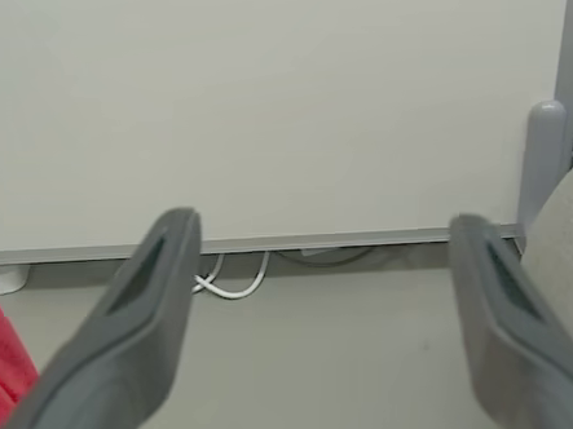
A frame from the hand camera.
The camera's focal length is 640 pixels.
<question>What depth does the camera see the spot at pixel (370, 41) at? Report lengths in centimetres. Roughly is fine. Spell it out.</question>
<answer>sixty-four centimetres</answer>
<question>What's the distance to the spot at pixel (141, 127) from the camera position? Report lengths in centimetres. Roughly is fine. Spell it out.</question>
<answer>seventy-one centimetres</answer>
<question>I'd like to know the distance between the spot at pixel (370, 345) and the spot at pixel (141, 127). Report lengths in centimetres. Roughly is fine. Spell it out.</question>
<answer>thirty-six centimetres</answer>
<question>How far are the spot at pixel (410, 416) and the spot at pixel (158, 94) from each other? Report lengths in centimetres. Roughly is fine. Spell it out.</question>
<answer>forty-three centimetres</answer>
